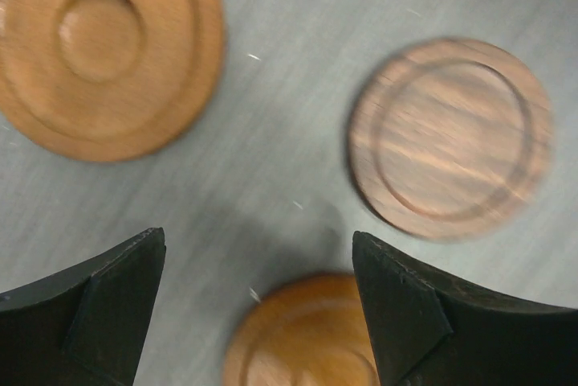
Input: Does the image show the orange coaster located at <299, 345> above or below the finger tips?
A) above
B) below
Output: B
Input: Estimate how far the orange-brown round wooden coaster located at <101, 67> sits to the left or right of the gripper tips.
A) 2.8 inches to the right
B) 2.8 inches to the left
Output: B
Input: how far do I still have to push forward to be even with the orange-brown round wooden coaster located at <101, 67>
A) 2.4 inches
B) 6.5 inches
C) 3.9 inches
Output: A
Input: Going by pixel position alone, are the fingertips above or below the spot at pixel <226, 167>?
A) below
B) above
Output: A
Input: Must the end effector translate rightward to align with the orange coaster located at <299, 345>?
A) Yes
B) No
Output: A
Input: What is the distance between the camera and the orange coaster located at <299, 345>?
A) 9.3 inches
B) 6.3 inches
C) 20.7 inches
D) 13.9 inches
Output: B
